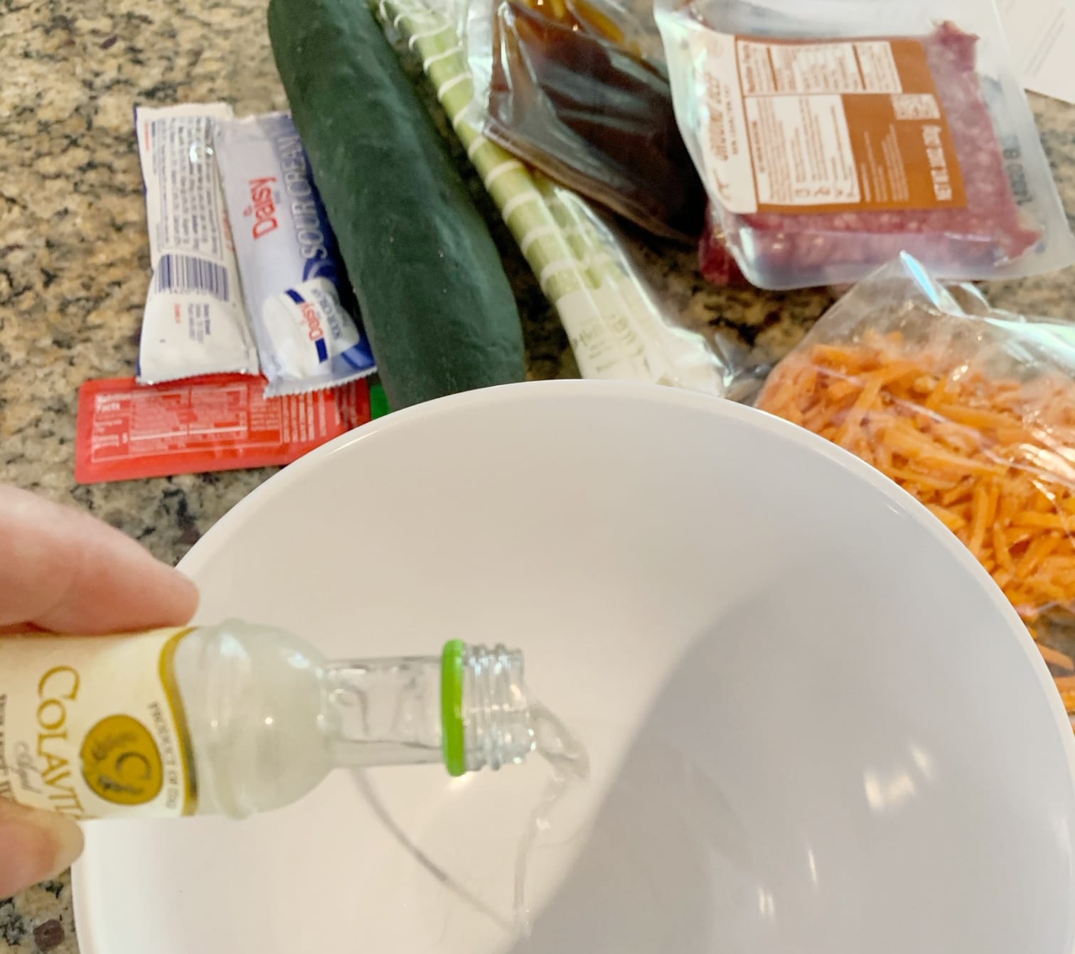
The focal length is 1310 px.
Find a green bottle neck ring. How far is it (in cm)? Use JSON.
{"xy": [453, 707], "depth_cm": 21.3}
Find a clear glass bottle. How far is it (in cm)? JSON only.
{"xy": [339, 714], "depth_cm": 22.0}
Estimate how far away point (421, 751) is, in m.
0.22
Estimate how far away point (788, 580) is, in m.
0.27
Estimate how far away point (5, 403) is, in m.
0.31
